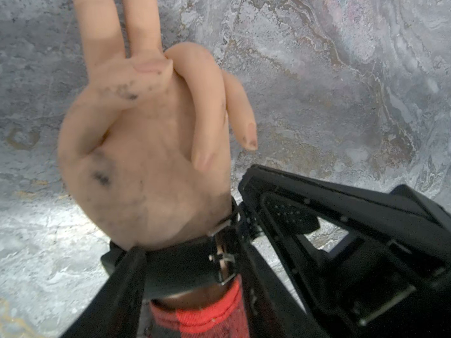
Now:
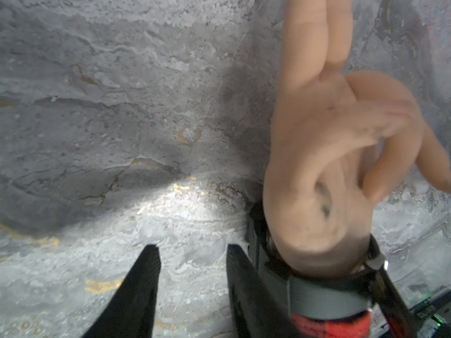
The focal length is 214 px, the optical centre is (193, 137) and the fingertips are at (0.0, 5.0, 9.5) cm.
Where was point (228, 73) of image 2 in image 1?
[58, 68]
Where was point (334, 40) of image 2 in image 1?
[132, 17]
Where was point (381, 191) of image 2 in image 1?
[198, 156]
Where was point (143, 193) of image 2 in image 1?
out of view
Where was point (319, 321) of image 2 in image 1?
[169, 309]
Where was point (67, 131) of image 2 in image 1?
out of view
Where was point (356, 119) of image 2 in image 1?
[101, 81]
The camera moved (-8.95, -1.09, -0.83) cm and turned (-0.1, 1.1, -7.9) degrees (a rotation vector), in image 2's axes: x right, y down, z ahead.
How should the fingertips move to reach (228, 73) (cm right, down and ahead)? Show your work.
Same point in image 1: (58, 68)
Lens distortion: small
With the camera's turn undone = (58, 68) rotated by (0.1, -1.1, 7.9) degrees = (63, 48)
Parallax in x = 63 - 228 = -165 px
Pixels from centre = 63 - 193 = -130 px
Depth = (focal length * move right - pixels from centre * move ahead) / parallax = (214 * (-8.95) - (-130) * (-0.83)) / (-165) = (-1915.3 - 107.9) / (-165) = -2023.2 / (-165) = 12.3 cm
Right of the camera ≈ 2.0 cm
Down from the camera ≈ -3.4 cm
From the fingertips = (right, down, depth) - fingertips = (2.0, -3.4, 12.3) - (0.0, 5.0, 9.5) = (2.0, -8.4, 2.8) cm
Is that point where the fingertips would close? no
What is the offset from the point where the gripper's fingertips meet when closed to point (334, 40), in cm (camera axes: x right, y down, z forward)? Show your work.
Same point in image 1: (132, 17)
Lens distortion: small
With the camera's turn undone = (132, 17) rotated by (0.1, -1.1, 7.9) degrees = (145, 8)
Parallax in x = 145 - 334 = -189 px
Pixels from centre = 145 - 193 = -48 px
Depth = (focal length * move right - pixels from centre * move ahead) / parallax = (214 * (-8.95) - (-48) * (-0.83)) / (-189) = (-1915.3 - 39.84) / (-189) = -1955.14 / (-189) = 10.3 cm
Right of the camera ≈ 6.8 cm
Down from the camera ≈ -4.4 cm
From the fingertips = (right, down, depth) - fingertips = (6.8, -4.4, 10.3) - (0.0, 5.0, 9.5) = (6.8, -9.4, 0.8) cm
Is that point where the fingertips would close? no
